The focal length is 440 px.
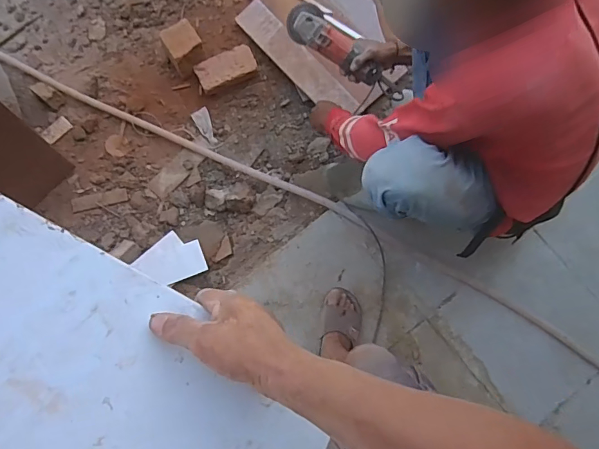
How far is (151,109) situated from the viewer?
1.402 m

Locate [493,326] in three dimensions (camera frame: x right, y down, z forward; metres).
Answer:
(0.532, 0.285, 1.242)

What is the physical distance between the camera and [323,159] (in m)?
1.393

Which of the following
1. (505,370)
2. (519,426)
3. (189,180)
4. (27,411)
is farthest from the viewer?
(189,180)

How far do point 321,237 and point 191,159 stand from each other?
1.614 ft

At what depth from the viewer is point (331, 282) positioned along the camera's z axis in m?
1.227

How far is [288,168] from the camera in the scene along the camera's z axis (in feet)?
4.599

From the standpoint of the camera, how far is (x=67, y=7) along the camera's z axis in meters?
1.450

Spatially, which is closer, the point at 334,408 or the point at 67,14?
the point at 334,408

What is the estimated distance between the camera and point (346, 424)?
30.6 centimetres

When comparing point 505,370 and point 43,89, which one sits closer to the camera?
point 505,370

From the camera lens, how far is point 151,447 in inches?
14.03

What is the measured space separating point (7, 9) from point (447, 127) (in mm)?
1474

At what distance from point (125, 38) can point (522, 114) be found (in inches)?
48.57

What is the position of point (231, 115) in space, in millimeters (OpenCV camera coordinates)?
(-223, -348, 1433)

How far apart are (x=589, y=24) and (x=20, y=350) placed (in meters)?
0.890

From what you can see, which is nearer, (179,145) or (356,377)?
(356,377)

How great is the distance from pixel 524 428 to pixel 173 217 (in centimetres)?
118.8

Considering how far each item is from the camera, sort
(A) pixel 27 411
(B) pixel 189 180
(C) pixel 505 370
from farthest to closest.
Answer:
(B) pixel 189 180, (C) pixel 505 370, (A) pixel 27 411

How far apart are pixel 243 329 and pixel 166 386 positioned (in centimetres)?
10.2

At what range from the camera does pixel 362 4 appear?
5.119ft

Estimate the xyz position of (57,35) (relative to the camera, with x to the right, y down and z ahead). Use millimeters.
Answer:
(-794, -615, 1427)

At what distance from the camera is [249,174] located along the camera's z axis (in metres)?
1.338
